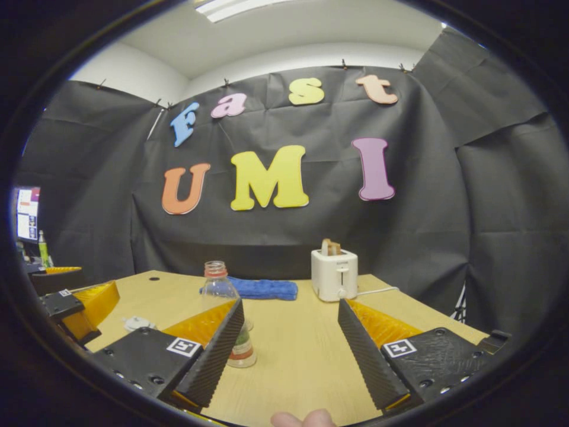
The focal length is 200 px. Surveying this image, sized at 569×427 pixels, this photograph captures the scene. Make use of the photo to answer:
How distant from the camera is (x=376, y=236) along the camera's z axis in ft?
2.315

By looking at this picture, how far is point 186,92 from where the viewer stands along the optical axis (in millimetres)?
1381

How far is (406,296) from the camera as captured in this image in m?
0.456

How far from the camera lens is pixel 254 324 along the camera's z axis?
1.319ft

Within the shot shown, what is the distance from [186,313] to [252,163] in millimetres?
760

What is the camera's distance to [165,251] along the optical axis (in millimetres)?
928

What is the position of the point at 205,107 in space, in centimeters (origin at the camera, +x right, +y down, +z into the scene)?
(-58.9, -88.2, 109.5)

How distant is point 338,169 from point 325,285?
0.527 metres

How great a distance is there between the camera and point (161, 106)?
1.283 metres

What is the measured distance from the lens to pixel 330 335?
1.070 ft

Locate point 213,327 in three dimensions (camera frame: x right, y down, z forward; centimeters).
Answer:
(-4.6, 8.1, 9.3)

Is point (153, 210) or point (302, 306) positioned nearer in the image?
point (302, 306)

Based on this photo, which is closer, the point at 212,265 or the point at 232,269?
the point at 212,265

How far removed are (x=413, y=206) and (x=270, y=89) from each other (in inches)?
44.01

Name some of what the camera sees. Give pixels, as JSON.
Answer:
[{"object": "water bottle", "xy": [217, 290]}]

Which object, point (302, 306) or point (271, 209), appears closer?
point (302, 306)

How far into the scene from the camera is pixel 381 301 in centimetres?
46.8

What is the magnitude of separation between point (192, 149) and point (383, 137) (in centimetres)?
106.9
